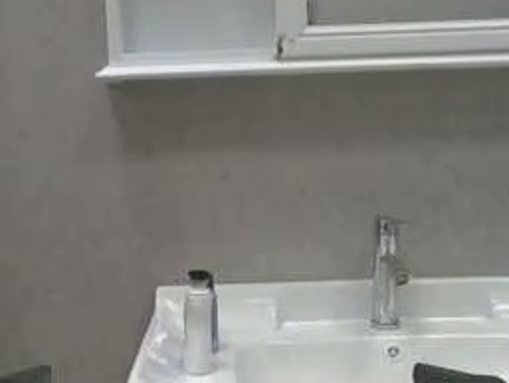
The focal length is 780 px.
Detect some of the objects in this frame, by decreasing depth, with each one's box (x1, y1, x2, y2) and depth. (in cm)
silver faucet: [370, 216, 410, 329]; 128.5 cm
white bottle: [182, 270, 218, 375]; 107.9 cm

